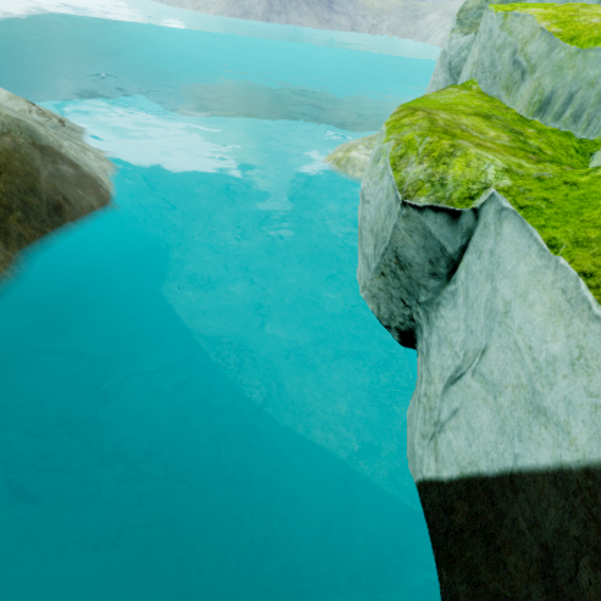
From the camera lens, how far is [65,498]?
3772 mm

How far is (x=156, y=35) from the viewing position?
37564 mm

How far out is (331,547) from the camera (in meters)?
3.84

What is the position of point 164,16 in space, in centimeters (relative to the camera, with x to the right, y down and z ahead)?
(-1176, -2484, 3898)

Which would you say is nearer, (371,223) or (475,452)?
(475,452)

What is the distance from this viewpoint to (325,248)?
25.7ft

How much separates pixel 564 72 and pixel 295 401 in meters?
4.03

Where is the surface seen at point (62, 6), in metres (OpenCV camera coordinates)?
(-30.34, -37.81, 57.75)

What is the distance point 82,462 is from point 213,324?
2.27 m

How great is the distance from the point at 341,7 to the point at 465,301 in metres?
45.4

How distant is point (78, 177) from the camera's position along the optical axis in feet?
21.9

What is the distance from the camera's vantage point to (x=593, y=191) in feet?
6.34

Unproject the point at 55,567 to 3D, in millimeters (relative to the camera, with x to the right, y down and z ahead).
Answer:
(-1690, 1832, 3404)

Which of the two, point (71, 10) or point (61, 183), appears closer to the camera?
point (61, 183)

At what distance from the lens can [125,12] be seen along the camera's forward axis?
5273 cm

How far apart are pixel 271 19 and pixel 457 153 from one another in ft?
135

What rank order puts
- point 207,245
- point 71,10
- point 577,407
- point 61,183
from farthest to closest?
point 71,10, point 207,245, point 61,183, point 577,407

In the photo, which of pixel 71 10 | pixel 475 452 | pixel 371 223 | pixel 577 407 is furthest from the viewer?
pixel 71 10

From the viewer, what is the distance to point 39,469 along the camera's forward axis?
3.92m

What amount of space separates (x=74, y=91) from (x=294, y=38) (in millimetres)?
17415

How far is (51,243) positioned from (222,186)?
3.89m

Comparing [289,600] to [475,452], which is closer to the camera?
[475,452]

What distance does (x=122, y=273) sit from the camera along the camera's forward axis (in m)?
6.54
